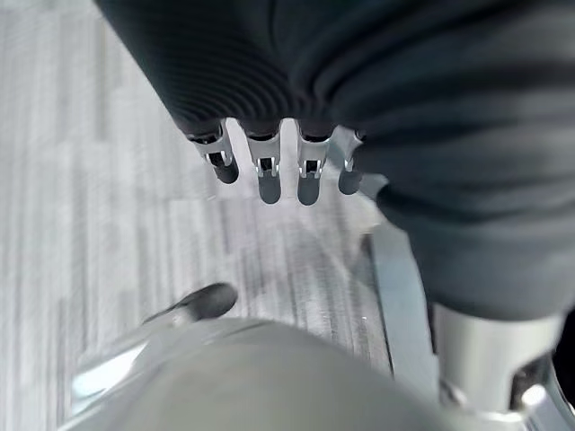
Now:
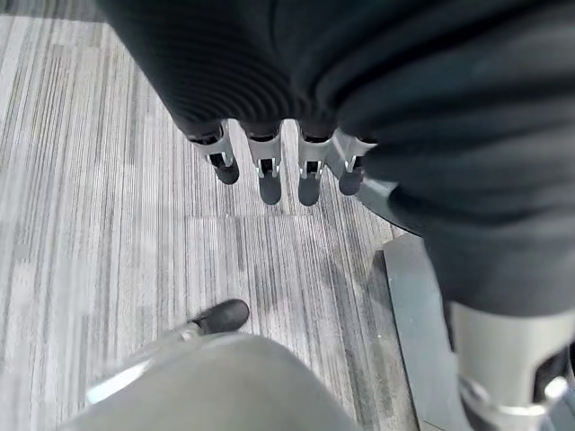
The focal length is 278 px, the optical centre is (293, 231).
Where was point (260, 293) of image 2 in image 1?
[247, 276]
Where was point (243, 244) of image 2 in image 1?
[228, 227]
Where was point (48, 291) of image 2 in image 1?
[17, 277]
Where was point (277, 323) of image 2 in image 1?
[265, 306]
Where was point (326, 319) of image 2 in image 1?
[314, 301]
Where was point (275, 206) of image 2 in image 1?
hidden
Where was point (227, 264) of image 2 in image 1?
[212, 248]
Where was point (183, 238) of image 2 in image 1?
[165, 220]
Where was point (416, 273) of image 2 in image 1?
[402, 256]
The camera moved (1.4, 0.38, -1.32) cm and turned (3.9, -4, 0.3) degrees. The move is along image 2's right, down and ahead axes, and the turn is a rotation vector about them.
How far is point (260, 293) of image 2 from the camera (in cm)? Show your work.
Match in image 1: (247, 276)
Lens distortion: small
Without the rotation = (247, 276) rotated by (-3.9, 4, -0.3) degrees = (267, 295)
Parallax in x = 267 - 260 = 7 px, too small to triangulate
Depth by eye ≈ 54.2 cm
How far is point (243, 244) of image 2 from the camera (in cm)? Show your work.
Match in image 1: (228, 227)
Lens distortion: small
Without the rotation = (228, 227) rotated by (-3.9, 4, -0.3) degrees = (248, 246)
Parallax in x = 248 - 243 = 5 px, too small to triangulate
Depth by eye ≈ 56.0 cm
